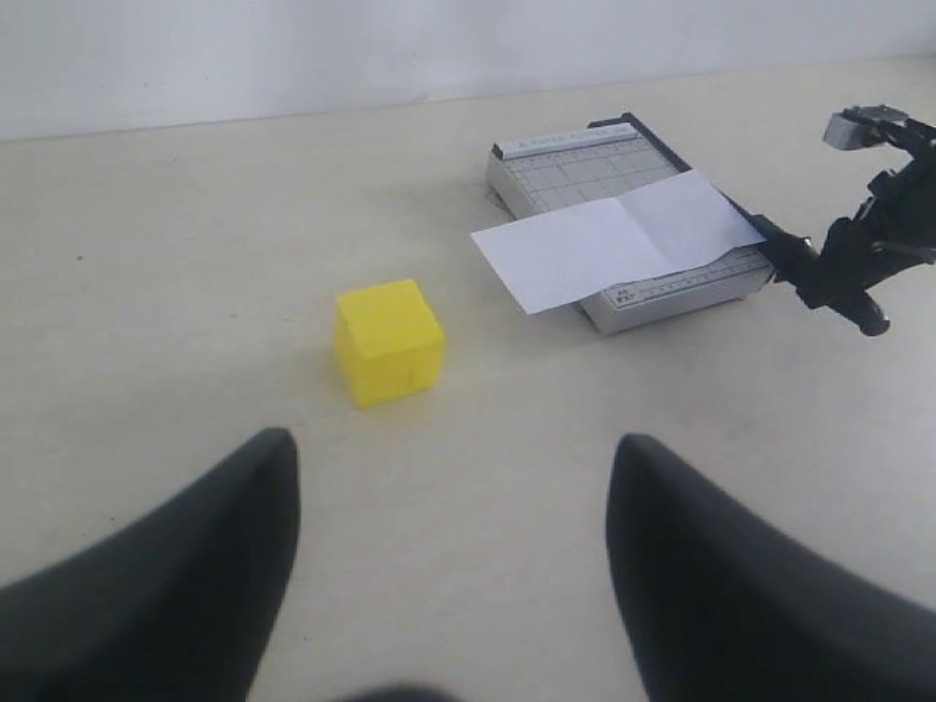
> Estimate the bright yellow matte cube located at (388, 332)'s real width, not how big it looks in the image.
Around 8.4 cm.
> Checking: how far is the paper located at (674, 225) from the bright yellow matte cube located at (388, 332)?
Around 31.4 cm.
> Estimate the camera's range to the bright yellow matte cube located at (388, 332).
Around 48.4 cm.
